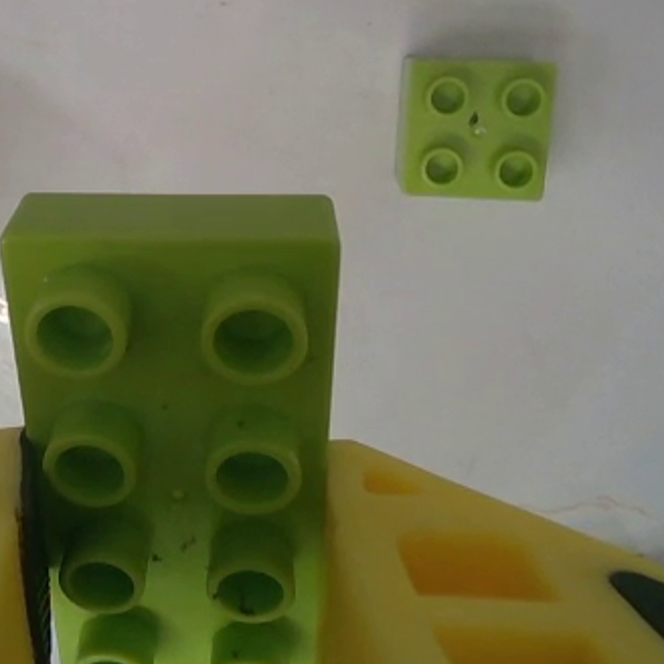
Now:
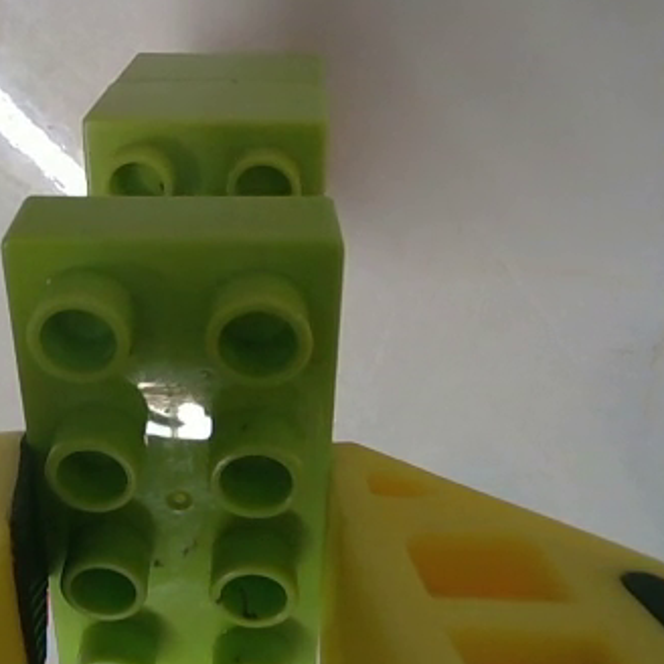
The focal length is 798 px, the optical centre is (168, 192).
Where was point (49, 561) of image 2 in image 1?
on the gripper
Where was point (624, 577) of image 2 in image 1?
on the gripper
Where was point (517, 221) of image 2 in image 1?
hidden
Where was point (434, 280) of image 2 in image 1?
hidden
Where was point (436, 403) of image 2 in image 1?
hidden
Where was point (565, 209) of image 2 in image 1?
hidden
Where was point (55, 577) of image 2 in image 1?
on the gripper
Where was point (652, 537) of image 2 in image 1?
hidden
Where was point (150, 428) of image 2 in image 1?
moved
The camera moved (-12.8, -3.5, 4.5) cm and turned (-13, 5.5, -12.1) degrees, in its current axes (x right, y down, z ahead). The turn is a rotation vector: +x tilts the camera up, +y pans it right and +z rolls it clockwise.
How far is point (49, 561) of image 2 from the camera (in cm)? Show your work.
In image 1: it moves with the camera, so can't triangulate
Depth: about 8.5 cm
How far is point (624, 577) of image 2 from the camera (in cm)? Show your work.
In image 1: it moves with the camera, so can't triangulate
Depth: about 6.2 cm
